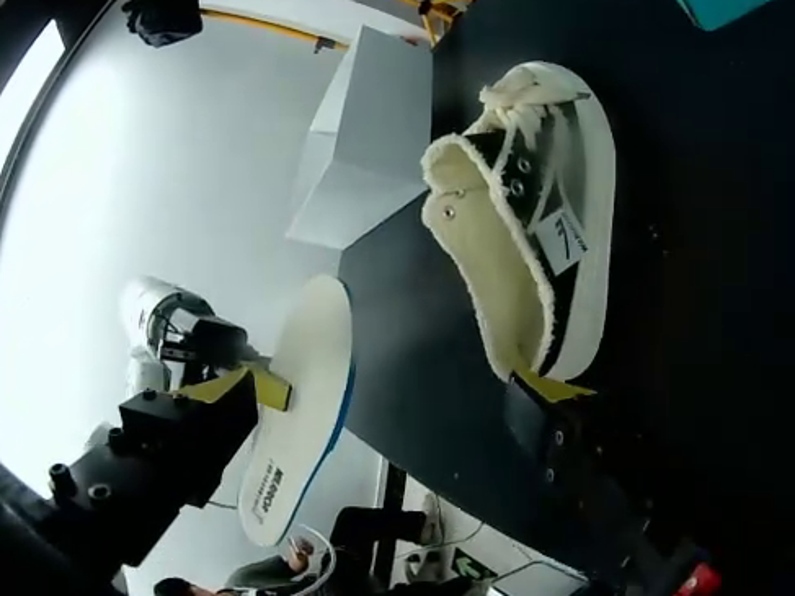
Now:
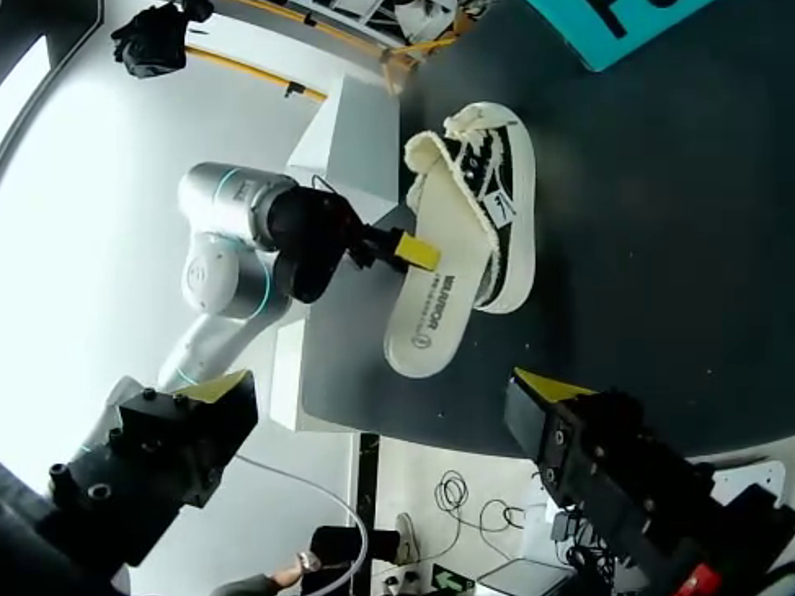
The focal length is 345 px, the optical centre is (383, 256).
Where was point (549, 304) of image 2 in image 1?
[614, 390]
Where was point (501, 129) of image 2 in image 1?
[567, 106]
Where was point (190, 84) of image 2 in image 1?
[209, 47]
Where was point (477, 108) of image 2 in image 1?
[530, 71]
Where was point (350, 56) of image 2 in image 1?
[386, 7]
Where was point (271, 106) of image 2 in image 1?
[298, 65]
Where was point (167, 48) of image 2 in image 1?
[180, 14]
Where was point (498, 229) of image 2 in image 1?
[556, 278]
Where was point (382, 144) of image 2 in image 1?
[413, 106]
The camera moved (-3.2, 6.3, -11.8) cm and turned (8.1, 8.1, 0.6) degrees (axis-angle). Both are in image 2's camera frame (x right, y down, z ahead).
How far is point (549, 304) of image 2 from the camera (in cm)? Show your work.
Match in image 1: (614, 390)
Lens distortion: too large to triangulate
Estimated depth ≈ 29.4 cm
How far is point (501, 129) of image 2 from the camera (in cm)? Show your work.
Match in image 1: (567, 106)
Lens distortion: too large to triangulate
Estimated depth ≈ 34.5 cm
